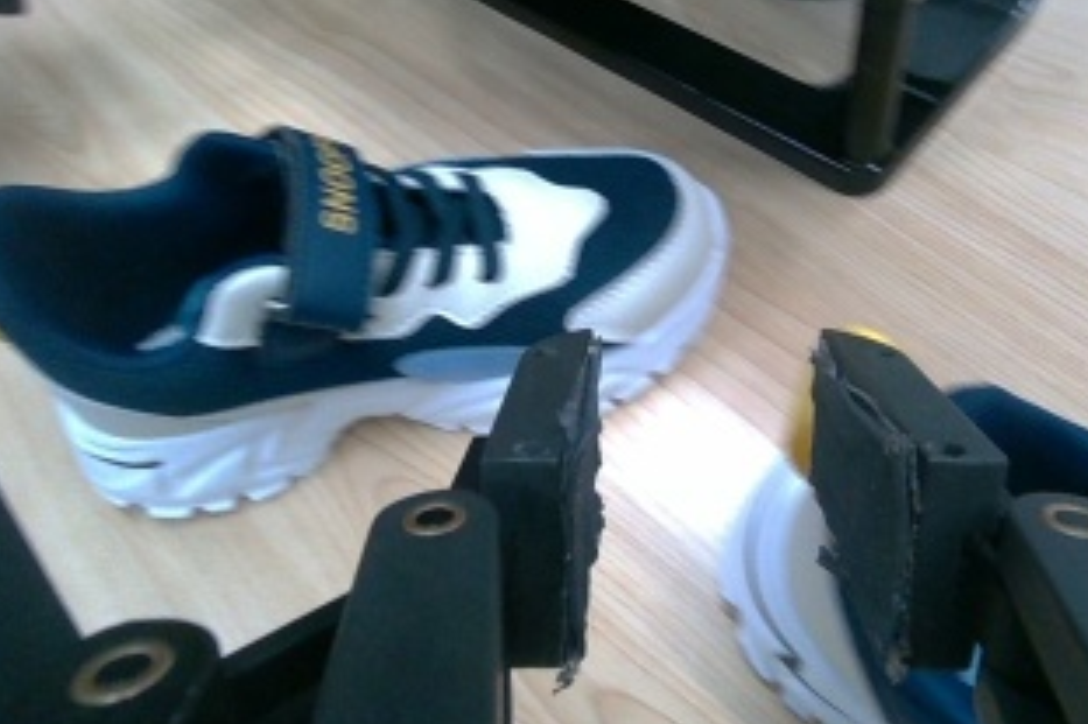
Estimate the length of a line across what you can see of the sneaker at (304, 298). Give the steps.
Real span ~ 19.0 cm
Opposite edges: (41, 367), (712, 194)
Apparent span = sqrt((712 - 41)**2 + (367 - 194)**2) = 693 px
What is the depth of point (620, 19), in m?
0.33
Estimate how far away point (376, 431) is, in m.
0.26
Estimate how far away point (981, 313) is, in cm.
25.2
